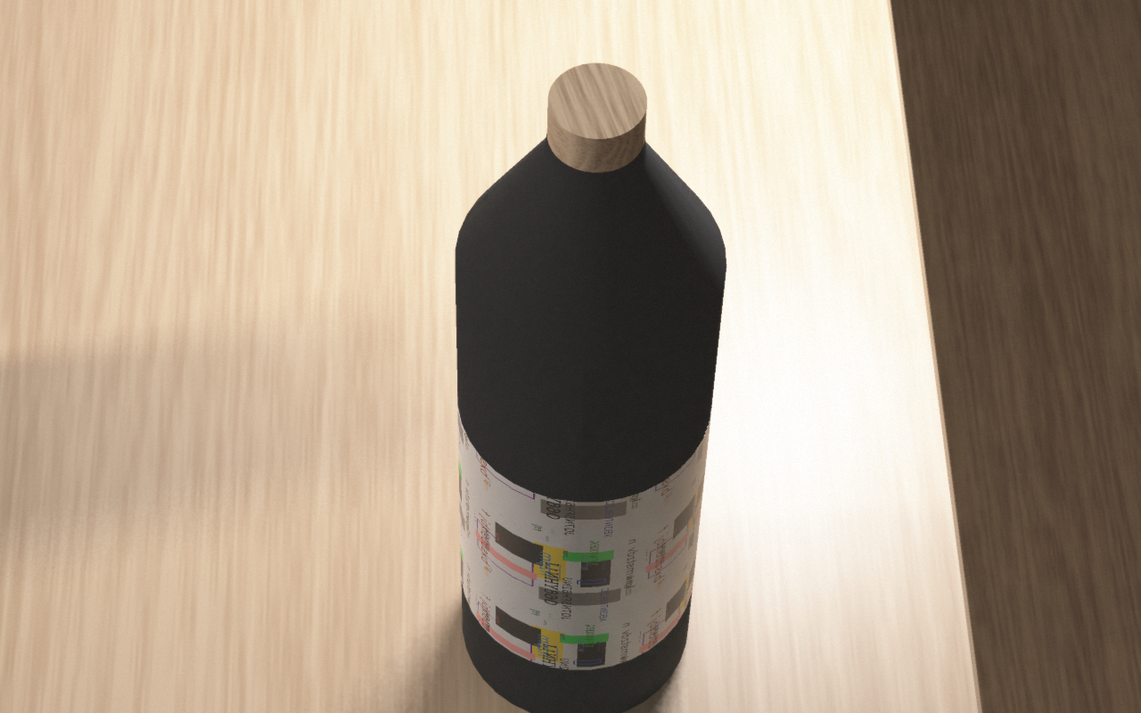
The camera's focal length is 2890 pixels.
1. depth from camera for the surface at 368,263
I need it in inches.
Roughly 48.1 in
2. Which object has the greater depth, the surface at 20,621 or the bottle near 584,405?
The surface at 20,621
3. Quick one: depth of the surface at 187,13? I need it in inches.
Roughly 51.3 in
